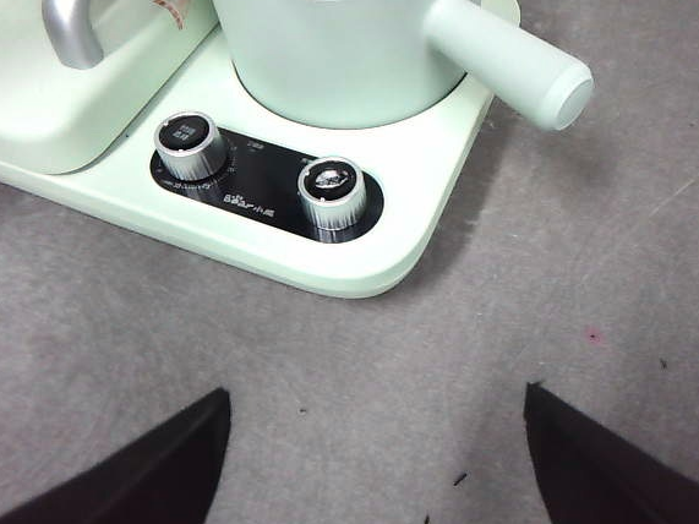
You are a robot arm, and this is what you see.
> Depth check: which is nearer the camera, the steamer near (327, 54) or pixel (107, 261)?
The steamer near (327, 54) is nearer.
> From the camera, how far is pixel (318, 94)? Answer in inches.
11.9 inches, roughly.
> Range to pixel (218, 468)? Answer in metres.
I'd estimate 0.116 metres.
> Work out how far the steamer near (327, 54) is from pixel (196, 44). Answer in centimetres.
Somewhere around 12.8 centimetres.
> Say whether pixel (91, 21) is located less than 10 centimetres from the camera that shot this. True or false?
false
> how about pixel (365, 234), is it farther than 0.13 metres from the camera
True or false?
true
